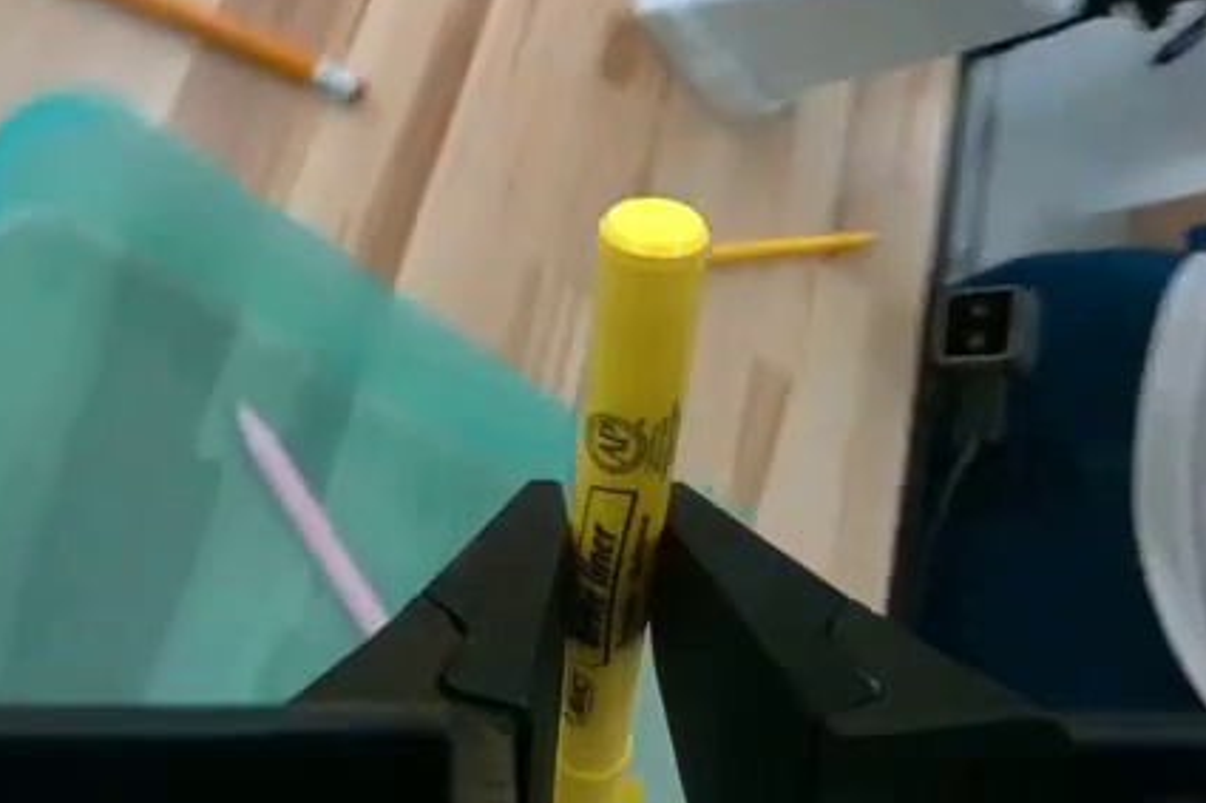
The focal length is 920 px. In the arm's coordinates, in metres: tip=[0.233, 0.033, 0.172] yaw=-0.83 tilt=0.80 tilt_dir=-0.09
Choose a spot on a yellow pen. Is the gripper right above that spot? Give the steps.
Yellow pen: at (617, 461)
Where the gripper would land: (171, 519)
Error right in the picture ≈ -0.015 m, ignoring height (the point only appears right of the landing spot because of the viewpoint)
Error up in the picture ≈ 0.007 m
Picture right, in the arm's axes = (cos(yaw), sin(yaw)) = (cos(-0.83), sin(-0.83)) = (0.675, -0.738)
Picture up, in the arm's axes = (-sin(yaw), cos(yaw)) = (0.738, 0.675)
Move = error right × picture right + error up × picture up = -0.015 × (0.675, -0.738) + 0.007 × (0.738, 0.675) = (-0.005, 0.016) m
Target = tip + move = (0.233, 0.033) + (-0.005, 0.016) = (0.228, 0.049) m
Distance to move = √((-0.005)² + 0.016²) = 0.017 m
Lined up (within 0.02 m)? 0.017 < 0.02, so yes
